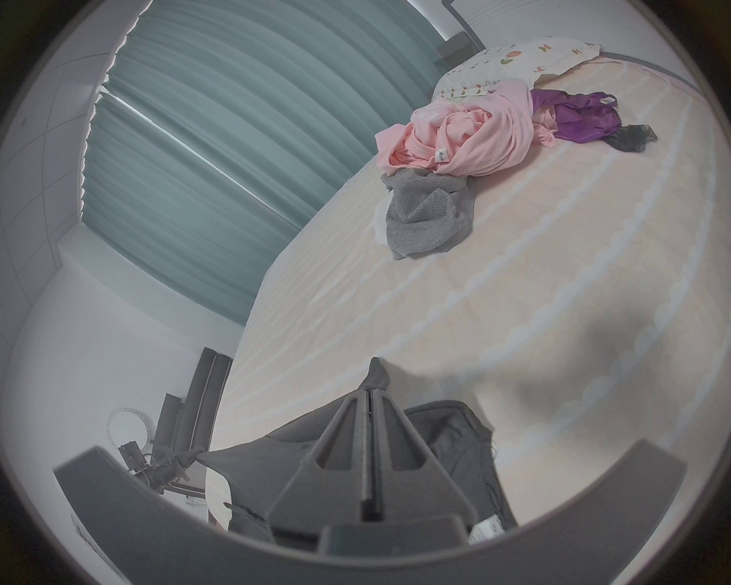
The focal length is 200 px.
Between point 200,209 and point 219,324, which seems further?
point 219,324

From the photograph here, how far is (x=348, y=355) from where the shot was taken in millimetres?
288

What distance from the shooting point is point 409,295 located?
0.856 feet

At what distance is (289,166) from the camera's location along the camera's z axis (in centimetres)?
115.3

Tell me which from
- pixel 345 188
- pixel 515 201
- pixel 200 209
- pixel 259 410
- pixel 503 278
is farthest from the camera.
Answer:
pixel 200 209

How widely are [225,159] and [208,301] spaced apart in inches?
64.62

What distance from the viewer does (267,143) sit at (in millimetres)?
1020

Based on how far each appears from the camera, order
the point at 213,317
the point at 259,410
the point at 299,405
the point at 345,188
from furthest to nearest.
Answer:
1. the point at 213,317
2. the point at 345,188
3. the point at 259,410
4. the point at 299,405

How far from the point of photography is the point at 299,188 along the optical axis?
1.271m

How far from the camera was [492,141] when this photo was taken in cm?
17.7

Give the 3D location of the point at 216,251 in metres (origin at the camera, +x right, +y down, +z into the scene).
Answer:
(-1.397, -0.385, 1.555)

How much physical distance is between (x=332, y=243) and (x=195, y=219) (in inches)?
63.42

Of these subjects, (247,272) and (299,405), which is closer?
(299,405)

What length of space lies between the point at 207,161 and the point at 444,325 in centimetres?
176.0

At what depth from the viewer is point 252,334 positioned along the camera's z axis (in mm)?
793

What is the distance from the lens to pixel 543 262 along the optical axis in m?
0.152

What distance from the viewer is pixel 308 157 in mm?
1132

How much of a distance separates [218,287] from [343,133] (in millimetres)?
1925

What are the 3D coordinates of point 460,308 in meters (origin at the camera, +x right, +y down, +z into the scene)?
(0.103, 0.017, 0.199)

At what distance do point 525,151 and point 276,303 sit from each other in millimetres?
807

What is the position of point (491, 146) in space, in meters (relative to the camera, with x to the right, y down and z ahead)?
(0.155, -0.178, 0.181)

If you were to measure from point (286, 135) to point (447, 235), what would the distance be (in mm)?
1368

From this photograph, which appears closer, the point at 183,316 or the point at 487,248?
the point at 487,248
